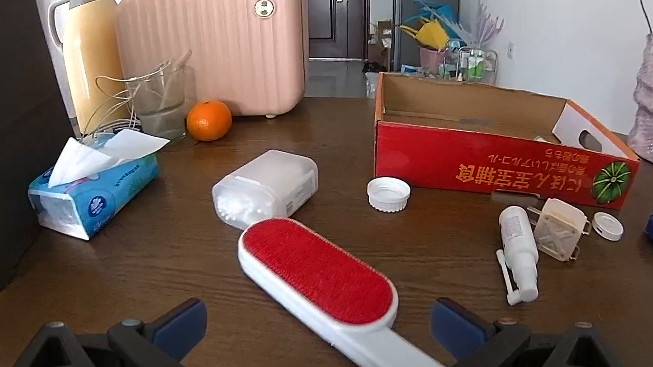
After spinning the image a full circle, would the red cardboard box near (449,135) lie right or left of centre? right
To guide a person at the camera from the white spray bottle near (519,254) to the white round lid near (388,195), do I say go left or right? left
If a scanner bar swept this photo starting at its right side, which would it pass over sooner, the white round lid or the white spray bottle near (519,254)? the white spray bottle
